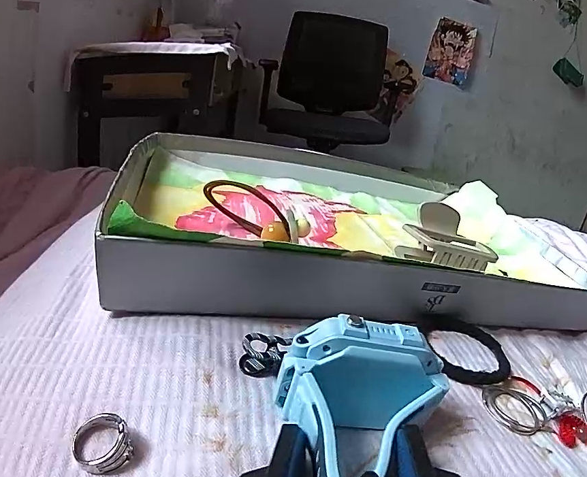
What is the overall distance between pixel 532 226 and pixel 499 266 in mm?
350

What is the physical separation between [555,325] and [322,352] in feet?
0.70

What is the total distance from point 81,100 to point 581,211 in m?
2.82

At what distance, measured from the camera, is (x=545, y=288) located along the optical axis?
0.22 metres

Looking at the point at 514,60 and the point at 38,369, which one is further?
the point at 514,60

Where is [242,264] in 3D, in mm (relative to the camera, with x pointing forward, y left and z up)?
(174, 21, -10)

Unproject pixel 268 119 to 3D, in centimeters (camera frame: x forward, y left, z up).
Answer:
(163.4, 10.7, 47.9)

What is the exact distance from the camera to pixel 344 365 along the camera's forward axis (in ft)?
0.39

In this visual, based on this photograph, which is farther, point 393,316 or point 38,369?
point 393,316

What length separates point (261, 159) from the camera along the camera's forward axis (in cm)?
41.2

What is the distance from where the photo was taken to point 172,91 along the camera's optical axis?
0.98 m

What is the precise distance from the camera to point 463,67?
6.658ft

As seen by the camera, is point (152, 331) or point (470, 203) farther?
point (470, 203)

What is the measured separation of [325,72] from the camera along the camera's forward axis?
5.884 ft

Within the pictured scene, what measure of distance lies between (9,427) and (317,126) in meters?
1.57

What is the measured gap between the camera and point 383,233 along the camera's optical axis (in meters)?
0.33

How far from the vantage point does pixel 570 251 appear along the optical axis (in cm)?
53.4

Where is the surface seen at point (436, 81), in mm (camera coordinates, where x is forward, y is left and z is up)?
(2068, -724, 877)

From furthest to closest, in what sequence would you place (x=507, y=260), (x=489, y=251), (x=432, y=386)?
(x=507, y=260) → (x=489, y=251) → (x=432, y=386)

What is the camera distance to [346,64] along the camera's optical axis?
1782mm

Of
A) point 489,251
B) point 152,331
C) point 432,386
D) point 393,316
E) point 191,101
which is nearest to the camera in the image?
point 432,386

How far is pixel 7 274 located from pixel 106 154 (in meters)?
0.79

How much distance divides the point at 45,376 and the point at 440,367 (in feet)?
0.48
